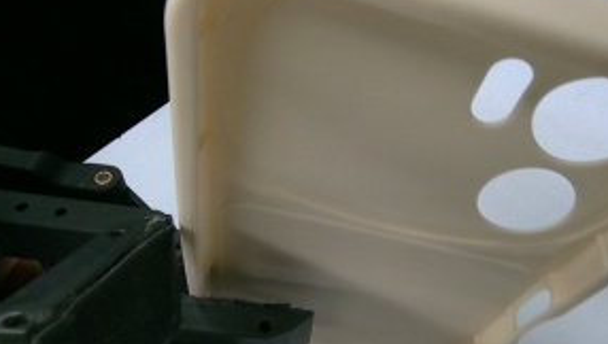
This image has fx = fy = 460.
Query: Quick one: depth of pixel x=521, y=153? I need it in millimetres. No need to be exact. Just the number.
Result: 78
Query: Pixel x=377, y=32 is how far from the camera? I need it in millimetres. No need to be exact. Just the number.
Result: 68
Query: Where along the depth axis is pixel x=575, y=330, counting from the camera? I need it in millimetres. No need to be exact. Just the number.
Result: 171
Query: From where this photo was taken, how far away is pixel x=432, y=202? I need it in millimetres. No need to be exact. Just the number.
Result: 91
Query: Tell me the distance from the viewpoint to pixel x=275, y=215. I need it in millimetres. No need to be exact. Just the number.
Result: 104
